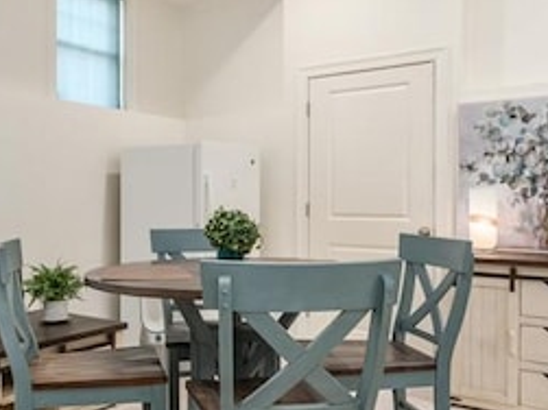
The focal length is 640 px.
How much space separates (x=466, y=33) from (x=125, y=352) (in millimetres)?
2929

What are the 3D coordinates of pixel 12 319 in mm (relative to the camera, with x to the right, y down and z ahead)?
(-798, 348, 1859)

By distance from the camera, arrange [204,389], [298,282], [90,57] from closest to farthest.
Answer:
[298,282], [204,389], [90,57]

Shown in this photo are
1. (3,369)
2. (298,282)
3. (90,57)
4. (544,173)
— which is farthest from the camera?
(90,57)

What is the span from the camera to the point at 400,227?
421cm

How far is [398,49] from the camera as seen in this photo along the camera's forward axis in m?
4.23

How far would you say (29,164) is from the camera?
3855 mm

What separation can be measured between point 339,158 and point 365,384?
9.70ft

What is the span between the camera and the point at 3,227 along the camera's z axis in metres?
3.68

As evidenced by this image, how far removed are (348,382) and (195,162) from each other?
2267mm

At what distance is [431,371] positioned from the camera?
7.38 feet

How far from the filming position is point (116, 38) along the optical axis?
480cm

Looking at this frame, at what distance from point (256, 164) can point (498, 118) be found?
162 centimetres

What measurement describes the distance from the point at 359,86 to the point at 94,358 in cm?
280

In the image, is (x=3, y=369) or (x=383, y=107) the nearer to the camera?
(x=3, y=369)

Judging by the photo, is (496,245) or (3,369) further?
(496,245)

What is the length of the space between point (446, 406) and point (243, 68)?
3.38m

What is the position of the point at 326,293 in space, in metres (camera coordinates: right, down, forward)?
(0.11, 0.21, 1.50)

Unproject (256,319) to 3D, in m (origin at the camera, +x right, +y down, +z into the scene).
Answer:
(-0.05, 0.27, 1.53)

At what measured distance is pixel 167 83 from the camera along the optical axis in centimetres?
514

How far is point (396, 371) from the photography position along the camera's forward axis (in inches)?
86.7

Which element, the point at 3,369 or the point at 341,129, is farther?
the point at 341,129

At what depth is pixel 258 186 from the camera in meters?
4.67
